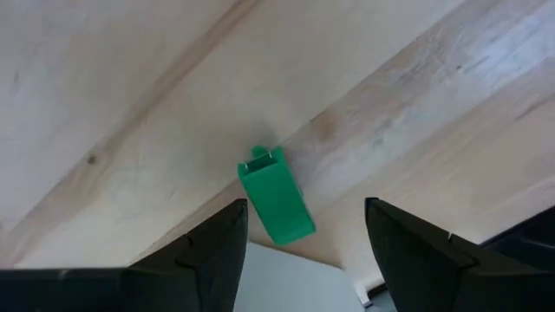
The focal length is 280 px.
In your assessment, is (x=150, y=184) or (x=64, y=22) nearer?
(x=64, y=22)

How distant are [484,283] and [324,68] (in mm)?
71

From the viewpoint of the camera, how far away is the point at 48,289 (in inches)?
1.42

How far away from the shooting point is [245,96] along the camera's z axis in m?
0.09

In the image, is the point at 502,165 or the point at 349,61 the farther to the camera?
the point at 502,165

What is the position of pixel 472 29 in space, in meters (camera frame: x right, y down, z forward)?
(0.065, -0.044, 0.093)

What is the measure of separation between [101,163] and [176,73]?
0.150 feet

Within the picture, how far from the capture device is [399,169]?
13.3cm

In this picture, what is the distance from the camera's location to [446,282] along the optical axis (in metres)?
0.06

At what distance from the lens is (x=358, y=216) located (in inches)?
6.00

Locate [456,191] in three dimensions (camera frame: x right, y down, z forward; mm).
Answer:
(99, 18, 156)

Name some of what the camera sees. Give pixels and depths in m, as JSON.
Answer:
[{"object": "green staple remover", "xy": [277, 198], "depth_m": 0.107}]

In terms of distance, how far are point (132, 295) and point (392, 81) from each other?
0.10m

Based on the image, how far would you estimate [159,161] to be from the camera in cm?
10.5

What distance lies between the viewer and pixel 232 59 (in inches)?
3.35

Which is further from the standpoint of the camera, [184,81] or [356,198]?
[356,198]

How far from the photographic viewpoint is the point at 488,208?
17.5 centimetres

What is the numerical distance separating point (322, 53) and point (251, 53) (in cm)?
2.3
